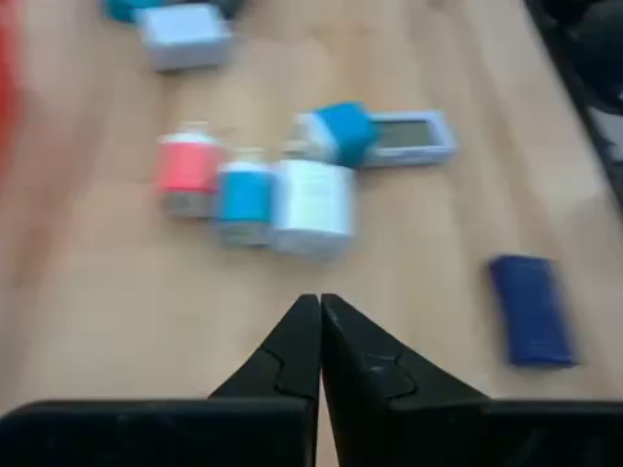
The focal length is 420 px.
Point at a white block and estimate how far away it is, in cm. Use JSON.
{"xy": [183, 30], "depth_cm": 26.3}
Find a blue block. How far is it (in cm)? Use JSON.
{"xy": [521, 273], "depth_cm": 24.2}
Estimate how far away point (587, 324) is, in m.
0.25
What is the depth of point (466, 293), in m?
0.24
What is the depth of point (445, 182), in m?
0.28
